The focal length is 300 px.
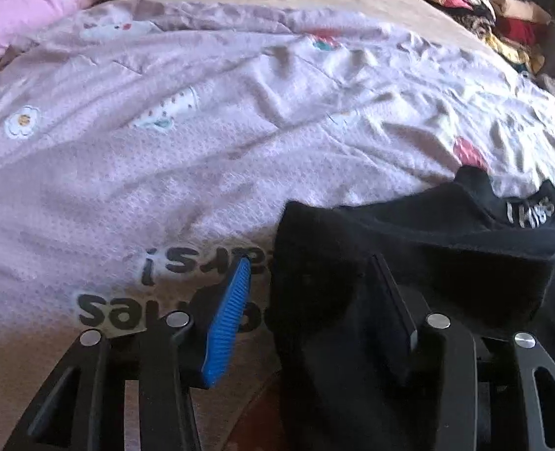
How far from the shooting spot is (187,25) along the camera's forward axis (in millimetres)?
311

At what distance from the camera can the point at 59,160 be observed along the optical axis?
6.65 inches

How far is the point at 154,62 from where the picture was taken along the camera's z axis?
0.270 metres

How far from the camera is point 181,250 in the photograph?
155mm

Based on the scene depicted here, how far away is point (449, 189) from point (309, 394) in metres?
0.167

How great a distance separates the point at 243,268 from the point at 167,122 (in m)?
0.145

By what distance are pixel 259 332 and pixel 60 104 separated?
257 millimetres

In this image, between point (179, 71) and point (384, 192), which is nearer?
point (384, 192)

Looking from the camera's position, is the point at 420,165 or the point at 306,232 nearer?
the point at 306,232

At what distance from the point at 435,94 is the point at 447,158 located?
0.488 feet

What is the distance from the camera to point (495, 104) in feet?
1.189

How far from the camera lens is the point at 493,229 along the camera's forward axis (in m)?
0.180

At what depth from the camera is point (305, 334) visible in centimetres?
12.4

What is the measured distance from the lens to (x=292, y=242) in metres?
0.145

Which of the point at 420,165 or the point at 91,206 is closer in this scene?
the point at 91,206

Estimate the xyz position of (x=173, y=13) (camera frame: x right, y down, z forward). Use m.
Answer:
(-0.156, -0.291, 0.334)

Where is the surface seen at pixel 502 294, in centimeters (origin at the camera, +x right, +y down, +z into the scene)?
(12.4, 4.3, 13.3)

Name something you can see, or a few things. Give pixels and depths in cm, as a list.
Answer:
- pale lilac quilt (208, 151): 19.9 cm
